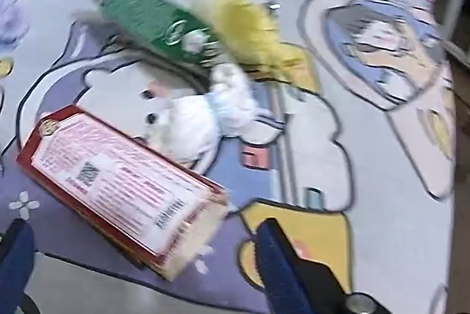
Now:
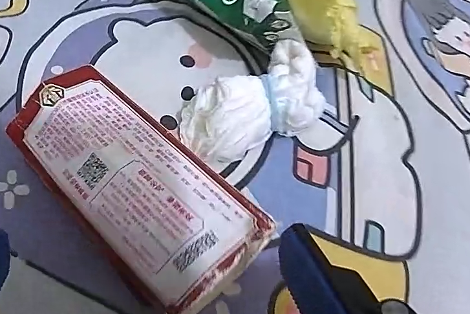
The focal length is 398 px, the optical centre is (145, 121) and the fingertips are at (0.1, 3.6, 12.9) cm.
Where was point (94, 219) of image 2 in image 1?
[93, 206]
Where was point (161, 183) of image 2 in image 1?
[139, 174]
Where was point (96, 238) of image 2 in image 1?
[97, 222]
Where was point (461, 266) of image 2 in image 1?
[399, 214]
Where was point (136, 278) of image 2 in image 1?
[130, 241]
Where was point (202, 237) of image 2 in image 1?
[173, 203]
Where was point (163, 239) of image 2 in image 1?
[146, 209]
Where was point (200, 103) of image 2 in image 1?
[161, 121]
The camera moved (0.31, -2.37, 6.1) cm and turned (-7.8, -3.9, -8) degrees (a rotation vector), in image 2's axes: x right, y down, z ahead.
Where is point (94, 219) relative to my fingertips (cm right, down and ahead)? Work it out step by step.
In image 1: (93, 206)
Lens distortion: small
Without the rotation = (93, 206) rotated by (7.8, 3.9, 8) degrees = (114, 144)
Disparity in y = 144 − 219 = -75 px
Pixels from centre = 144 − 121 = 23 px
Depth = (focal length × move down − pixels from centre × move ahead) / disparity = (398 × (-2.37) − 23 × 6.1) / (-75) = (-943.26 − 140.3) / (-75) = -1083.56 / (-75) = 14.4 cm
Right of the camera = (x − centre x) × depth / focal length = (94 − 145) × 14.4 / 398 = -1.8 cm
Down from the camera = (y − centre y) × depth / focal length = (219 − 121) × 14.4 / 398 = 3.5 cm
Offset = (right, down, depth) − fingertips = (-1.8, 3.5, 14.4) − (0.1, 3.6, 12.9) = (-1.9, -0.1, 1.5) cm
Between the fingers? maybe
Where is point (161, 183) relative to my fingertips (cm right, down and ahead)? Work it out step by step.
In image 1: (139, 174)
Lens distortion: small
Without the rotation = (139, 174) rotated by (7.8, 3.9, 8) degrees = (162, 120)
Disparity in y = 120 − 183 = -63 px
Pixels from centre = 120 − 121 = -1 px
Depth = (focal length × move down − pixels from centre × move ahead) / disparity = (398 × (-2.37) − (-1) × 6.1) / (-63) = (-943.26 − (-6.1)) / (-63) = -937.16 / (-63) = 14.9 cm
Right of the camera = (x − centre x) × depth / focal length = (161 − 145) × 14.9 / 398 = 0.6 cm
Down from the camera = (y − centre y) × depth / focal length = (183 − 121) × 14.9 / 398 = 2.3 cm
Offset = (right, down, depth) − fingertips = (0.6, 2.3, 14.9) − (0.1, 3.6, 12.9) = (0.5, -1.3, 2.0) cm
Between the fingers? no
